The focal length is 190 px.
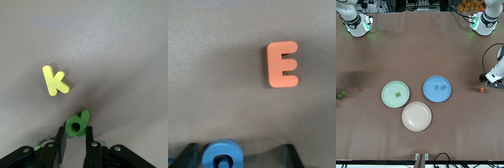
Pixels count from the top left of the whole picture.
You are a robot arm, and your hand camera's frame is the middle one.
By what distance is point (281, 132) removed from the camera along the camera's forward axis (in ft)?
0.479

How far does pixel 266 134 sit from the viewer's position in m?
0.146

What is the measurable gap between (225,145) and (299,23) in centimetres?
10.4

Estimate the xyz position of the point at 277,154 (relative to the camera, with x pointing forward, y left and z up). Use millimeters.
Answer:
(149, -20, -56)

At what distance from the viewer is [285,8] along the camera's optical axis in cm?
13.1

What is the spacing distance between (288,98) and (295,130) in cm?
2.6

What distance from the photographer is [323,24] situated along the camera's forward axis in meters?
0.133

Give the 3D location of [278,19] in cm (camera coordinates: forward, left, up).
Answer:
(13.2, -1.9, 4.6)

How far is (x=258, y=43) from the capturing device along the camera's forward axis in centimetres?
13.5

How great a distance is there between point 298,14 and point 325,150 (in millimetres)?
107

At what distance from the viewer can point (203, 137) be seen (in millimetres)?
147

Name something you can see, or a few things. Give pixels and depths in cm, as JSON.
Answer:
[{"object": "blue letter", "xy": [222, 159], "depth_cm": 14.4}, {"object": "orange letter", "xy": [282, 64], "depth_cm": 13.0}]

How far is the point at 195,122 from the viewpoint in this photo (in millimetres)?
145

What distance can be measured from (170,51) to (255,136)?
9.0 centimetres

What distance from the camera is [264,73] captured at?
13.9 centimetres
